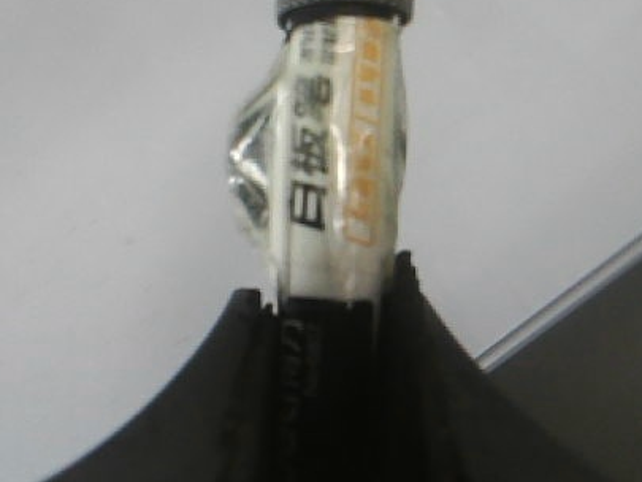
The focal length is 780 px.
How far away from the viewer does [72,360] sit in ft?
1.21

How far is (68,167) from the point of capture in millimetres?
304

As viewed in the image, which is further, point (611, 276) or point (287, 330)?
point (611, 276)

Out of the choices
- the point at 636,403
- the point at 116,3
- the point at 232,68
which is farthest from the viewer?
the point at 636,403

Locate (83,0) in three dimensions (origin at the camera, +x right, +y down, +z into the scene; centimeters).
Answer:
(-8.2, -8.3, 26.4)

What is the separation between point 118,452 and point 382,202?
0.05 m

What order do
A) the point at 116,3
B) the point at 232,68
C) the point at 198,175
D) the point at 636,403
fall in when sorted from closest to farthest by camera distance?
the point at 116,3 < the point at 232,68 < the point at 198,175 < the point at 636,403

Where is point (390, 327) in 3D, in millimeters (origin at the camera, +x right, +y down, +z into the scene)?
(10, 12, 109)

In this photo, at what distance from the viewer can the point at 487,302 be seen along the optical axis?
433mm

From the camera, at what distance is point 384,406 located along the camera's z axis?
0.357 feet

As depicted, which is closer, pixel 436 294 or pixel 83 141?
pixel 83 141

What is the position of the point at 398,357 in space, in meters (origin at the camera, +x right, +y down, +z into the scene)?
(0.010, 0.015, 0.103)

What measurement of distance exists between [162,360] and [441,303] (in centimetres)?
14.8

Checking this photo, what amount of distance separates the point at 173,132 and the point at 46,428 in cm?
17.6

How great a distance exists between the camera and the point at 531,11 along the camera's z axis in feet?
1.05

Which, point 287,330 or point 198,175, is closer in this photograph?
point 287,330

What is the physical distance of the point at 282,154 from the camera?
0.370 ft

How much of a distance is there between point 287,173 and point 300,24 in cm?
2.2

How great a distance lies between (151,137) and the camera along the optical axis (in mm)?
306

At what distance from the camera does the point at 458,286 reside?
41.8cm

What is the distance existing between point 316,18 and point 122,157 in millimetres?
213

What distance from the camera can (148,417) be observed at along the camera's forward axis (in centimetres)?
8.6
